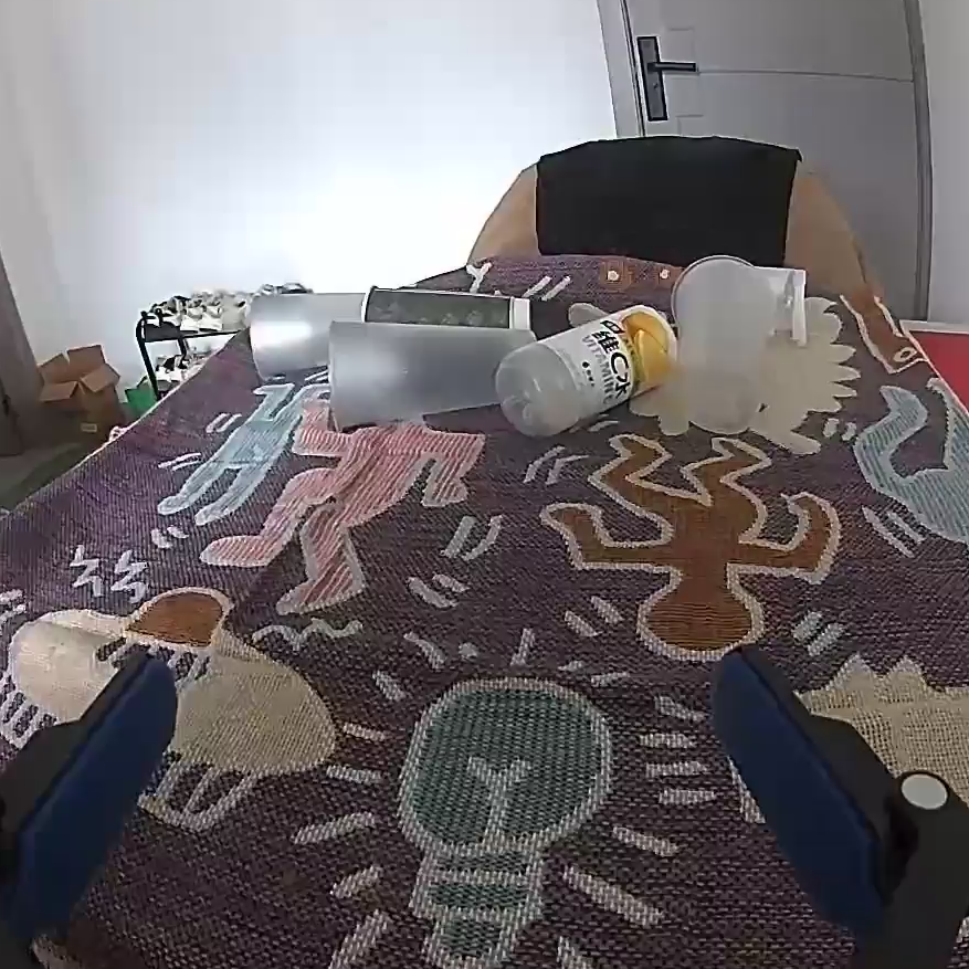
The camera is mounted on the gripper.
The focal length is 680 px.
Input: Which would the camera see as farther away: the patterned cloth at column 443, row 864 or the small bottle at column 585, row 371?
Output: The small bottle
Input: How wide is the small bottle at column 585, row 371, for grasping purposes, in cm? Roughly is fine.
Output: 6 centimeters
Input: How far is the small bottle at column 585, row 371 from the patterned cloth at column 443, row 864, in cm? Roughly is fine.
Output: 32 centimeters
